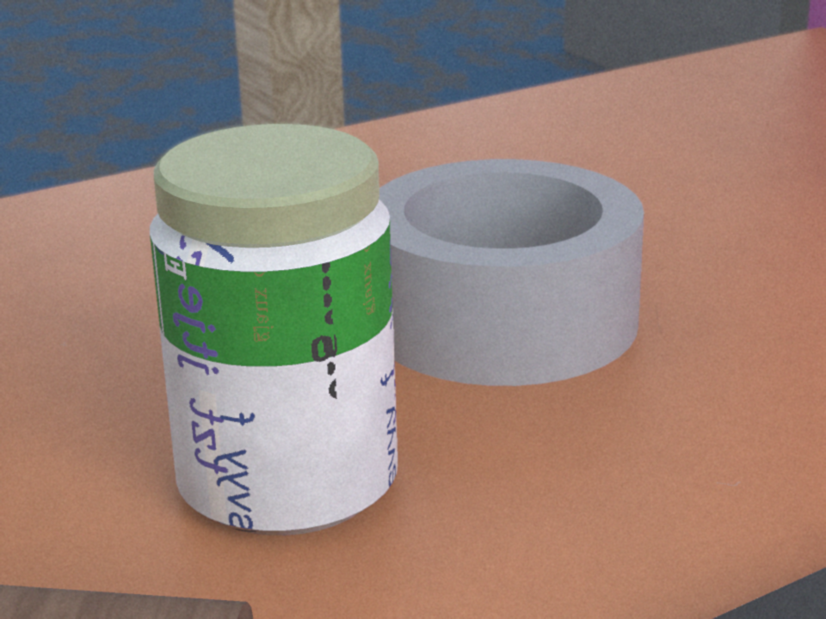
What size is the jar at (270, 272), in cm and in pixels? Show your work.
Real size ~ 12.7 cm
Endpoints: (266, 124), (279, 534)
Size in pixels = sqrt((279 - 266)**2 + (534 - 124)**2) = 410 px
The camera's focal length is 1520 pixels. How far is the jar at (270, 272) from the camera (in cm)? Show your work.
Distance from the camera = focal length * real size / size in pixels = 1520 * 12.7 / 410 = 47.1 cm
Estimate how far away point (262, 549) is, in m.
0.466
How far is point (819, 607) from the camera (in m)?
0.415
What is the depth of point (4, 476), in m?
0.507
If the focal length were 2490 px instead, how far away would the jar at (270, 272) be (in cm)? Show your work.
Distance from the camera = focal length * real size / size in pixels = 2490 * 12.7 / 410 = 77.1 cm
